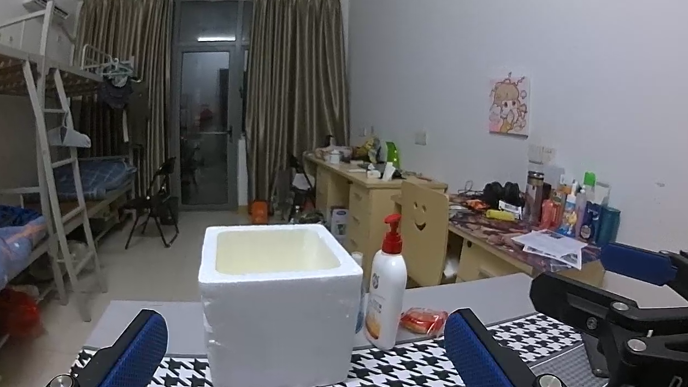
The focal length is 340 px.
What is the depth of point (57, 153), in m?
2.482
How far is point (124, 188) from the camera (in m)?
3.059
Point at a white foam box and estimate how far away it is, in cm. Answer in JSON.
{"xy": [279, 290], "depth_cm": 32.9}
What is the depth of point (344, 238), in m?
2.763
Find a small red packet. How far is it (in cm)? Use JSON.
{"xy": [425, 322], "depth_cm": 48.8}
